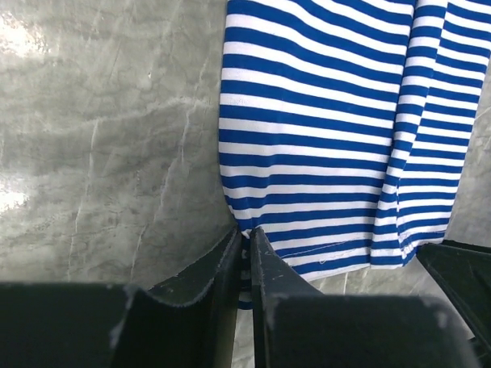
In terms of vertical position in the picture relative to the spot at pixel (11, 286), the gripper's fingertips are further up.
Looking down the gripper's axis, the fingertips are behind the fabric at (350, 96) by 6.6 cm.
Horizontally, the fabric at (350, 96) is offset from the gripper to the right.
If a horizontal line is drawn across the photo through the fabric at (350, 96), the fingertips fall below it.
